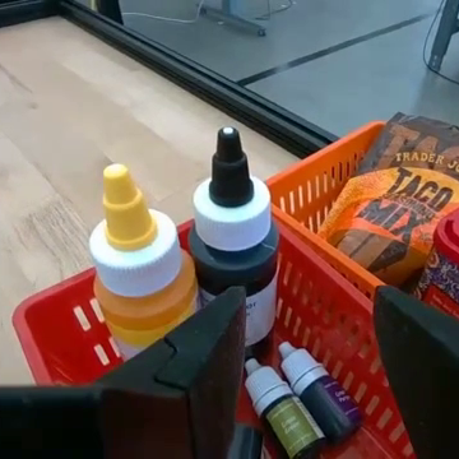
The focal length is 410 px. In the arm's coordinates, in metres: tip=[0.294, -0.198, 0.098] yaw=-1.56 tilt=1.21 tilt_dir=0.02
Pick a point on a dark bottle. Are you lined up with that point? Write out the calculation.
Dark bottle: at (232, 242)
Going straight down, the gripper lands at: (296, 426)
Error right in the image ≈ -0.023 m
Error up in the image ≈ 0.032 m
Image right, in the arm's axes = (cos(yaw), sin(yaw)) = (cos(-1.56), sin(-1.56)) = (0.011, -1.000)
Image up, in the arm's axes = (-sin(yaw), cos(yaw)) = (1.000, 0.011)
Move = error right · image right + error up · image up = -0.023 · (0.011, -1.000) + 0.032 · (1.000, 0.011) = (0.032, 0.023) m
New position = tip + move = (0.294, -0.198) + (0.032, 0.023) = (0.326, -0.175) m
Length of the move = √(0.032² + 0.023²) = 0.039 m
Lined up (within 0.02 m)? 0.039 ≥ 0.02, so no
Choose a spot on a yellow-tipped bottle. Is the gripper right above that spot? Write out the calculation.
Yellow-tipped bottle: at (134, 276)
Going straight down, the gripper lands at: (296, 426)
Error right in the image ≈ -0.050 m
Error up in the image ≈ 0.013 m
Image right, in the arm's axes = (cos(yaw), sin(yaw)) = (cos(-1.56), sin(-1.56)) = (0.011, -1.000)
Image up, in the arm's axes = (-sin(yaw), cos(yaw)) = (1.000, 0.011)
Move = error right · image right + error up · image up = -0.050 · (0.011, -1.000) + 0.013 · (1.000, 0.011) = (0.012, 0.050) m
New position = tip + move = (0.294, -0.198) + (0.012, 0.050) = (0.306, -0.148) m
Length of the move = √(0.012² + 0.050²) = 0.051 m
Lined up (within 0.02 m)? 0.051 ≥ 0.02, so no
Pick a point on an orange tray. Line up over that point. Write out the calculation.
Orange tray: at (310, 189)
Going straight down, the gripper lands at: (296, 426)
Error right in the image ≈ 0.012 m
Error up in the image ≈ 0.121 m
Image right, in the arm's axes = (cos(yaw), sin(yaw)) = (cos(-1.56), sin(-1.56)) = (0.011, -1.000)
Image up, in the arm's axes = (-sin(yaw), cos(yaw)) = (1.000, 0.011)
Move = error right · image right + error up · image up = 0.012 · (0.011, -1.000) + 0.121 · (1.000, 0.011) = (0.121, -0.011) m
New position = tip + move = (0.294, -0.198) + (0.121, -0.011) = (0.415, -0.209) m
Length of the move = √(0.121² + (-0.011)²) = 0.121 m
Lined up before moving (within 0.02 m)? 0.121 ≥ 0.02, so no
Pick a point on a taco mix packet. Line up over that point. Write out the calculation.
Taco mix packet: at (418, 179)
Going straight down, the gripper lands at: (296, 426)
Error right in the image ≈ 0.075 m
Error up in the image ≈ 0.127 m
Image right, in the arm's axes = (cos(yaw), sin(yaw)) = (cos(-1.56), sin(-1.56)) = (0.011, -1.000)
Image up, in the arm's axes = (-sin(yaw), cos(yaw)) = (1.000, 0.011)
Move = error right · image right + error up · image up = 0.075 · (0.011, -1.000) + 0.127 · (1.000, 0.011) = (0.128, -0.074) m
New position = tip + move = (0.294, -0.198) + (0.128, -0.074) = (0.422, -0.272) m
Length of the move = √(0.128² + (-0.074)²) = 0.148 m
Lined up before moving (within 0.02 m)? 0.148 ≥ 0.02, so no
